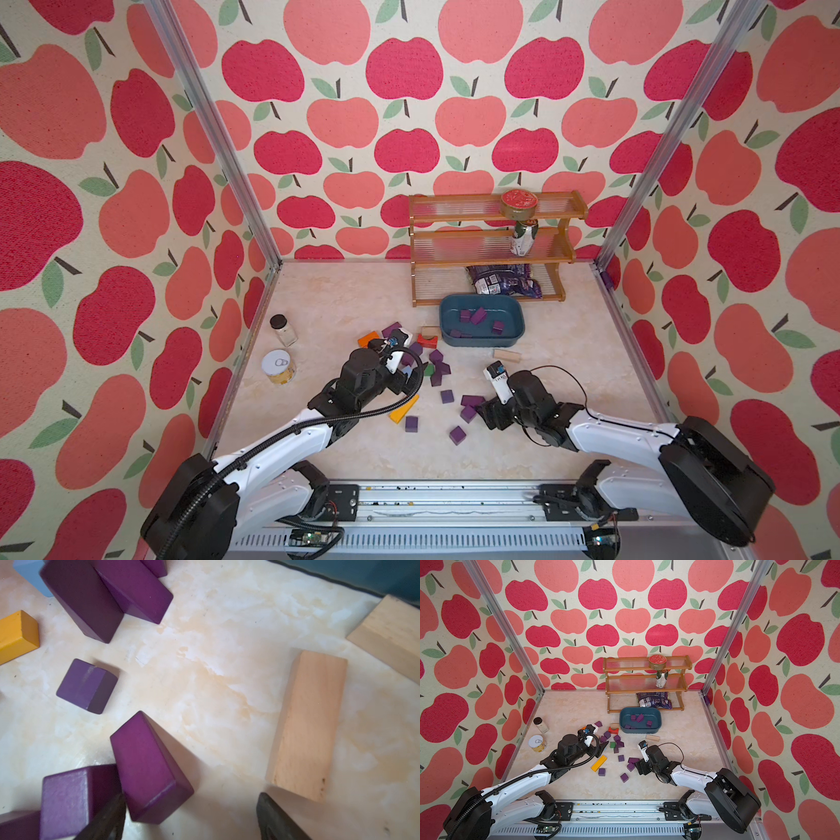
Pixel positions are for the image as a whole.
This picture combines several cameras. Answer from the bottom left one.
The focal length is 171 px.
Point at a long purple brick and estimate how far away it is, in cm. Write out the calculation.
Pixel: (147, 768)
Endpoints: (116, 731), (169, 815)
Size in pixels = √((169 - 116)² + (815 - 731)²) = 99 px
Actual size ≈ 5.9 cm
Depth = focal length · actual size / size in pixels = 171 · 5.9 / 99 = 10.2 cm
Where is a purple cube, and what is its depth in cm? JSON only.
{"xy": [68, 799], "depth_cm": 8.7}
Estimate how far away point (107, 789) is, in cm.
9.8
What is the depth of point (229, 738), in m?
0.110
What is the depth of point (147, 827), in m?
0.105
